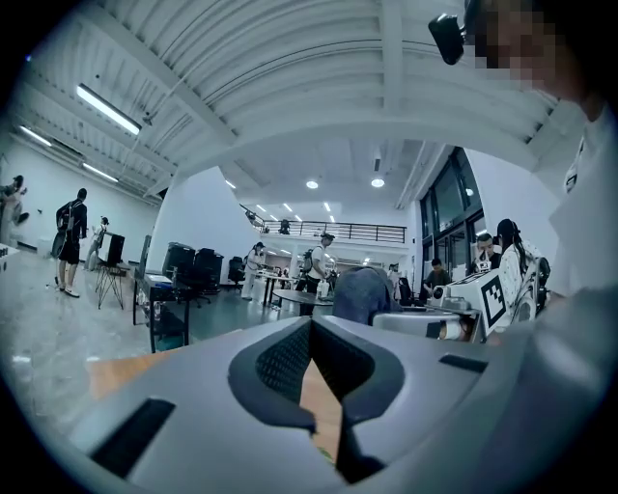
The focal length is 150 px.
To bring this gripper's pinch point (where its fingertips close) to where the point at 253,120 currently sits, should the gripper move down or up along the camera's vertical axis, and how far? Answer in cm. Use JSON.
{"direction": "up", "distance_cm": 160.3}

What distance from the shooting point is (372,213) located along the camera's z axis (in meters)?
6.580

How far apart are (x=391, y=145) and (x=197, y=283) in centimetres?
619.8

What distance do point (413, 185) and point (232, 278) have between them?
7436mm

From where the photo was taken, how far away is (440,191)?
12.111 feet

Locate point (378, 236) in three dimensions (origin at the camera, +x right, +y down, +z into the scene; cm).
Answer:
(316.5, -43.5, 634.9)

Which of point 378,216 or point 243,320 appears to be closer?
point 243,320

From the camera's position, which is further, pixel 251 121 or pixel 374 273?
pixel 251 121

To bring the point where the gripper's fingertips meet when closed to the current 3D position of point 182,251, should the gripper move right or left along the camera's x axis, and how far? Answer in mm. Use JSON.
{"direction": "left", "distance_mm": 2569}

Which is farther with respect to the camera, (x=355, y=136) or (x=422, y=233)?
(x=422, y=233)

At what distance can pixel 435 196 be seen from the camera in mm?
4105

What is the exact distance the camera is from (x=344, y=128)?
118.7 cm

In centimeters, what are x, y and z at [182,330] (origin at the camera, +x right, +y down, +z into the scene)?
(-149.4, 100.0, 125.7)

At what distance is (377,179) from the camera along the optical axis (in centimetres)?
526.9

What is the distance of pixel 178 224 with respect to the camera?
245.1 cm

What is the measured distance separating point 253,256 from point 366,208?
18.270 ft

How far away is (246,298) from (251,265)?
92.5 cm

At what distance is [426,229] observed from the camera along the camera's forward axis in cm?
474.7

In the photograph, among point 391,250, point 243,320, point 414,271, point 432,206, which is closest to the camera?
point 243,320

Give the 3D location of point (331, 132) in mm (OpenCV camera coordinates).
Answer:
(228, -1163, 1259)

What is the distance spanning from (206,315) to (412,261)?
6.610 m

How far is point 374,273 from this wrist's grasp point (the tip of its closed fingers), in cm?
9.7

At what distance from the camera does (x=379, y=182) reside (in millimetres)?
5325

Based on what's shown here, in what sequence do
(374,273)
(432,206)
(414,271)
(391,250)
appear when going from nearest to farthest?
(374,273) → (432,206) → (414,271) → (391,250)

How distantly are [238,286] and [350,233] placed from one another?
5133mm

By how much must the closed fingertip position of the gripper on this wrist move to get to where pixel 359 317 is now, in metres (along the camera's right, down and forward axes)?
(0.049, 0.029, 0.042)

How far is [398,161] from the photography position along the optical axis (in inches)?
166.83
